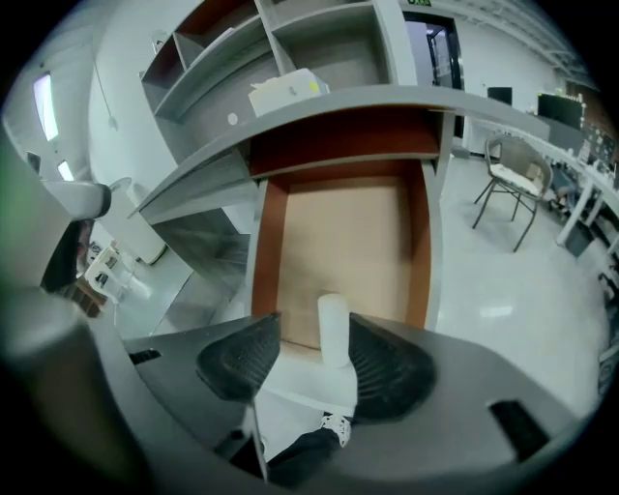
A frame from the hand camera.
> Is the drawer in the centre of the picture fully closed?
No, it is open.
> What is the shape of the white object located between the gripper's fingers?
It is cylindrical.
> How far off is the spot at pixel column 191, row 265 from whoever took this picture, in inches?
23.6 inches
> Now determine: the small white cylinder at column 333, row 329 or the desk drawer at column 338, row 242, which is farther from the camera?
the desk drawer
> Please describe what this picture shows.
The picture shows a wide-angle view from a gripper with dark fingers in front of a grey desk with shelves, in a bright room with pale flooring and a chair to the right.
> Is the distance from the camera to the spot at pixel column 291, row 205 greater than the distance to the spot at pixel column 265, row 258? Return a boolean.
true
